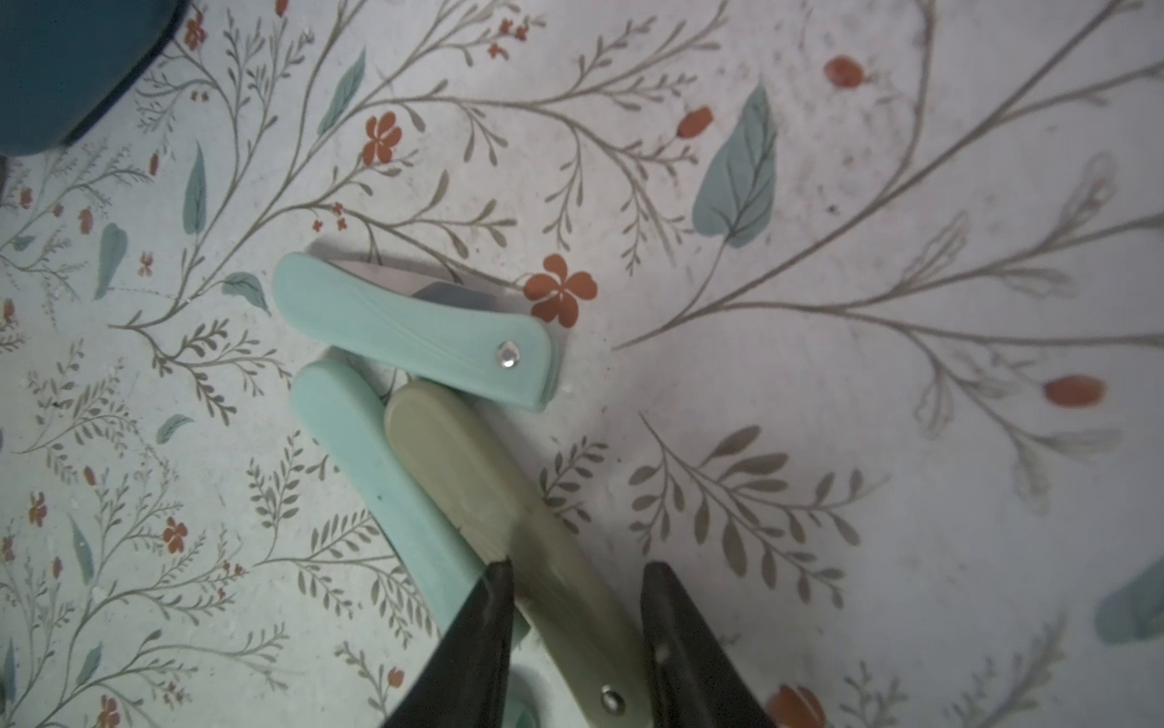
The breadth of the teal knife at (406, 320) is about 25mm.
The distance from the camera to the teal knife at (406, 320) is 113mm.
